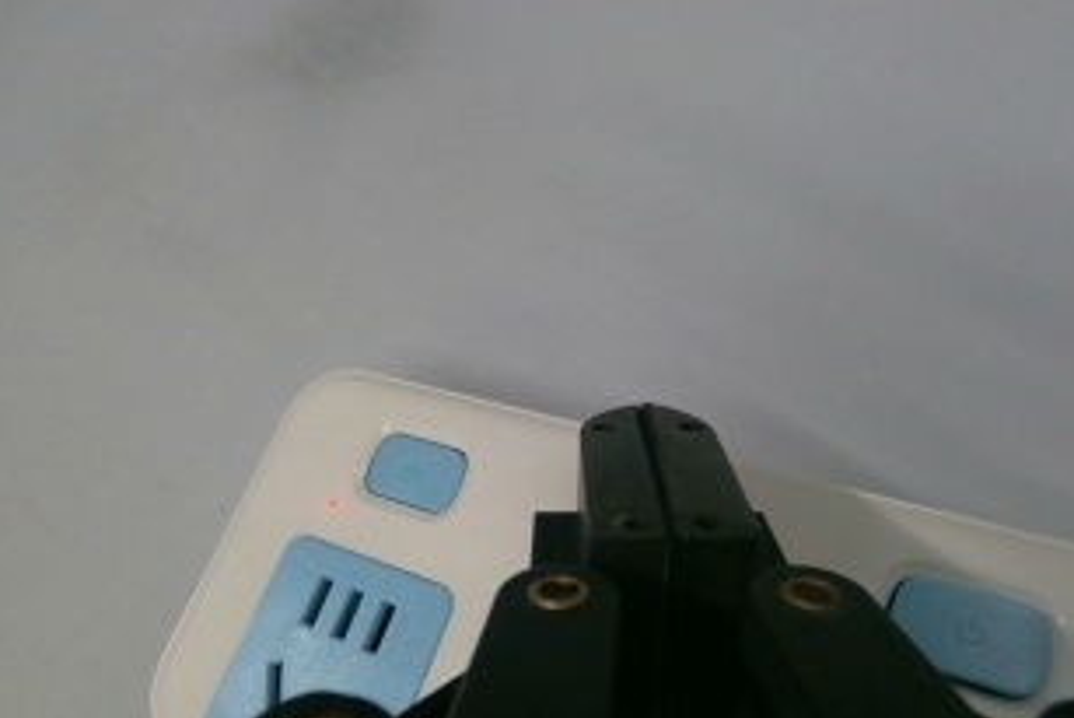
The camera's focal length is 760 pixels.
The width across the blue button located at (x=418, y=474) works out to 1.1 cm.
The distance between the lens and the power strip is 12.2 cm.
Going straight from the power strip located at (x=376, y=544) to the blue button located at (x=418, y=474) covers 1.3 cm.
